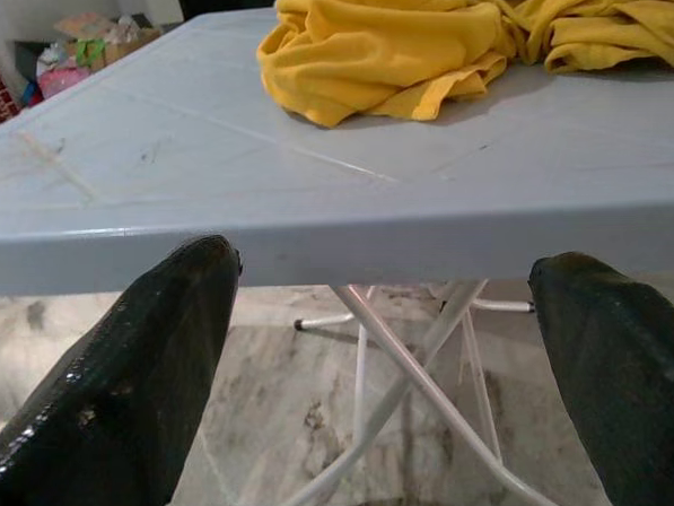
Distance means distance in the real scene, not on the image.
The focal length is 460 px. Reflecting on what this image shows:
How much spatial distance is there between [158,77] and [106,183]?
272 millimetres

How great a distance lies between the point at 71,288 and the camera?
0.252 meters

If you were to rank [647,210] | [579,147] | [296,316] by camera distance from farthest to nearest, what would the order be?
[296,316] → [579,147] → [647,210]

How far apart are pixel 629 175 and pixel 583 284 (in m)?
0.160

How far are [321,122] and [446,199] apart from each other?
0.414 feet

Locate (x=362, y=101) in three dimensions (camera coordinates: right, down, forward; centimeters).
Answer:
(1.7, -10.1, 30.2)

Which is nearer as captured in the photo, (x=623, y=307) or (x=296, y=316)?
(x=623, y=307)

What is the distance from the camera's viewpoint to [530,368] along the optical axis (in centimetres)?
99.9

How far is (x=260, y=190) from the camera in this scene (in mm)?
247

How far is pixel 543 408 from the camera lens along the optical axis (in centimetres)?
92.5

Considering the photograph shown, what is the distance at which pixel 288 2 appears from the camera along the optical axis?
0.335m

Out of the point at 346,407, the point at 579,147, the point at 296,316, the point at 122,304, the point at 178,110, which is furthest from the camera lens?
the point at 296,316

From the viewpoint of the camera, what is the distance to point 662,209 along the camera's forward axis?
0.613 ft

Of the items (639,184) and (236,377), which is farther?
(236,377)

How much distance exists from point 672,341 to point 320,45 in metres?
0.286

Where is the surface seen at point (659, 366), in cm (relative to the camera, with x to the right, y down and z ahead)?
(4.3, 1.5, 6.0)

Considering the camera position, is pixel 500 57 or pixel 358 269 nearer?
pixel 358 269

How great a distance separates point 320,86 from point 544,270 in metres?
0.245

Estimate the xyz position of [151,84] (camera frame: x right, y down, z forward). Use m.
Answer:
(-0.195, -0.178, 0.481)

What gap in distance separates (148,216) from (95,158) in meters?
0.119

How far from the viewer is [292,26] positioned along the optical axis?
0.341 metres

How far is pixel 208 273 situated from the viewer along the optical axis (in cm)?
8.2

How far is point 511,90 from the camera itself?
12.09 inches
